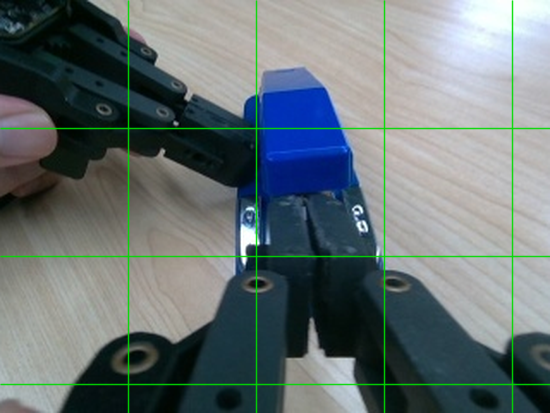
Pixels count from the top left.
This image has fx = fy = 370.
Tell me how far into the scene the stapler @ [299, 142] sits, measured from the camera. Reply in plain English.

The camera sees the stapler @ [299, 142] at a depth of 11.4 cm.

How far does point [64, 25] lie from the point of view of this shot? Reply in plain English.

Point [64, 25] appears at a camera distance of 13.9 cm.

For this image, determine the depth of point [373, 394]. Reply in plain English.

The z-distance from the camera to point [373, 394] is 6.7 cm.

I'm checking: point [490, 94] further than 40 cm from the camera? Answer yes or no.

No.

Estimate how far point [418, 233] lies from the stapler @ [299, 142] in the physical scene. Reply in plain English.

The stapler @ [299, 142] and point [418, 233] sit about 7.8 cm from each other.

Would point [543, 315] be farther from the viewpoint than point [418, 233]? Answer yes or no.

No.

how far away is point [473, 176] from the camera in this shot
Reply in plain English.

From where the picture was taken, point [473, 176] is about 17.8 cm away.

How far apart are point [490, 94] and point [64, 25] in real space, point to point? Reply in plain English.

Point [490, 94] and point [64, 25] are 22.0 cm apart.

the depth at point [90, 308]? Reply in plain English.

In this image, the depth of point [90, 308] is roughly 15.1 cm.

